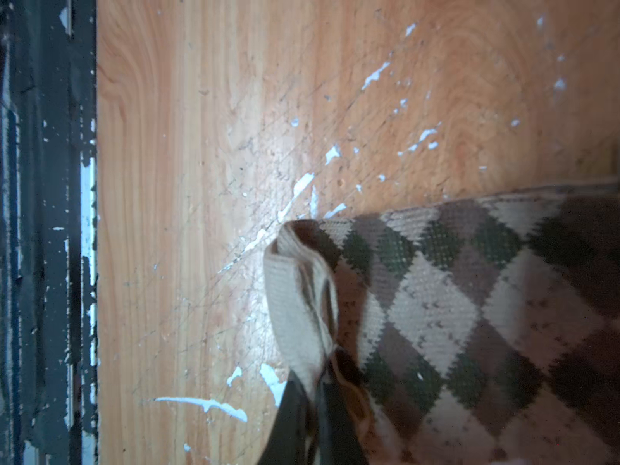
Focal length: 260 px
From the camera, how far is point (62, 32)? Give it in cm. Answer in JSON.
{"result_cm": 14.4}
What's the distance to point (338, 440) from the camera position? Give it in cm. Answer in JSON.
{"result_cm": 6.2}
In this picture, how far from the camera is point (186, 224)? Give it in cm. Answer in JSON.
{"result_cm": 12.3}
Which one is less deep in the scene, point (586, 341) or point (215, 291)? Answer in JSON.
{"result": "point (586, 341)"}
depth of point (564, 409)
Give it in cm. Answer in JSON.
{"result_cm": 8.1}
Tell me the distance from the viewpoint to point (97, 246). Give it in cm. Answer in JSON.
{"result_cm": 13.9}
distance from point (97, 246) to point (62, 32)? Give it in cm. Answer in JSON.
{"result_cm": 11.5}
